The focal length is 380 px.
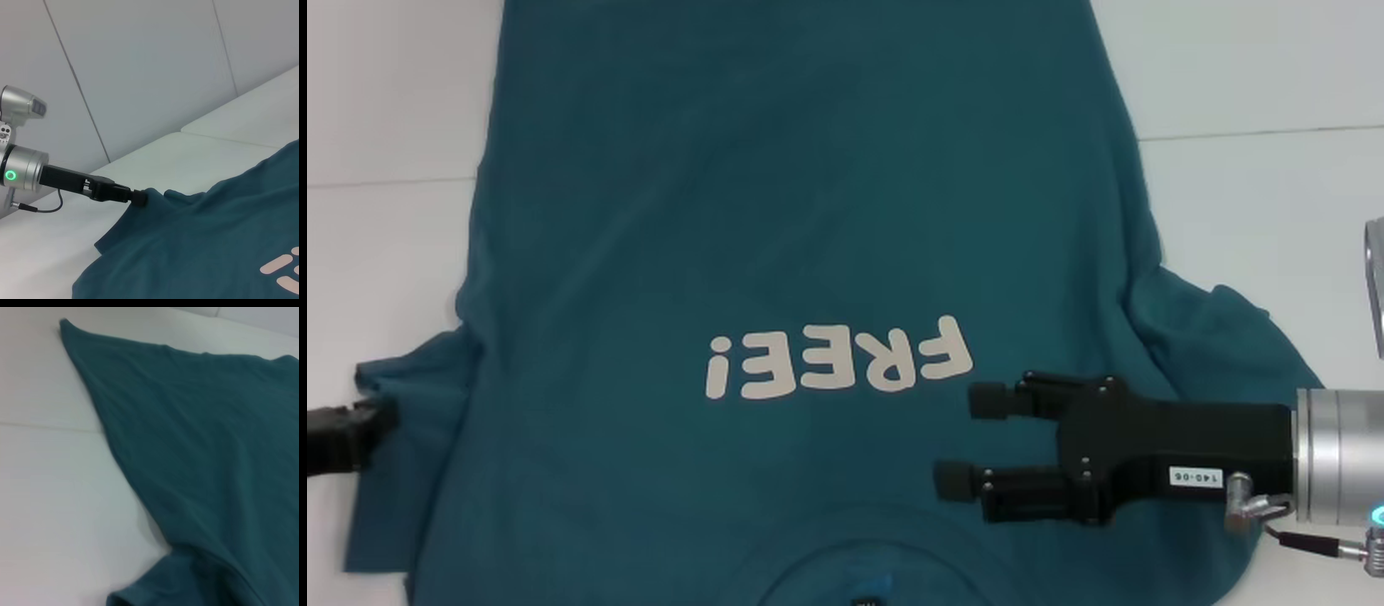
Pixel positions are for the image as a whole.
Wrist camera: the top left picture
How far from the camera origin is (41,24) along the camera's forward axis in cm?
79.4

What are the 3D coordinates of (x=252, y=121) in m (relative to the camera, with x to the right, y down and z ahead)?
(0.208, -0.057, 0.777)

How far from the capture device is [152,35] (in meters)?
0.890

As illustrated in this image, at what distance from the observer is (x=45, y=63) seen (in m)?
0.816

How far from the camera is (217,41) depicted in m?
0.957

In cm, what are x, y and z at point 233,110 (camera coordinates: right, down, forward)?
(19.5, -9.0, 88.8)

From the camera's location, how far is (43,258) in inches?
21.71

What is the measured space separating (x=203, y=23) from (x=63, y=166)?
485 millimetres

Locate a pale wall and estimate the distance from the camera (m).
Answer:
(149,61), 0.905 m

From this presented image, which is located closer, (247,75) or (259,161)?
(259,161)

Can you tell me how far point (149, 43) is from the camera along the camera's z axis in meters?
0.893

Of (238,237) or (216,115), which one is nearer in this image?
(238,237)

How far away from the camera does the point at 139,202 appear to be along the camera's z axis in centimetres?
50.1

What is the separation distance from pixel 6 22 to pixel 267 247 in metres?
0.661

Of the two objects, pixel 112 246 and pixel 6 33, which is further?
pixel 6 33

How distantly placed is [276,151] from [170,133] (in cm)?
33.8

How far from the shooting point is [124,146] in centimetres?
93.1

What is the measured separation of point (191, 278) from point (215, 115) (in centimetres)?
57.1
